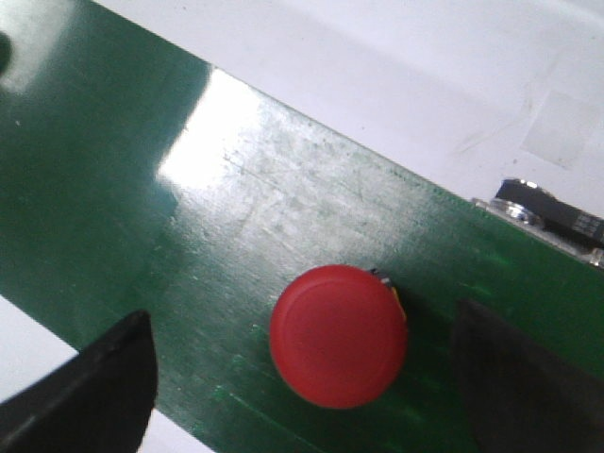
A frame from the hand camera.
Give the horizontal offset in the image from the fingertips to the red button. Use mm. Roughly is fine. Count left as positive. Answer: -8
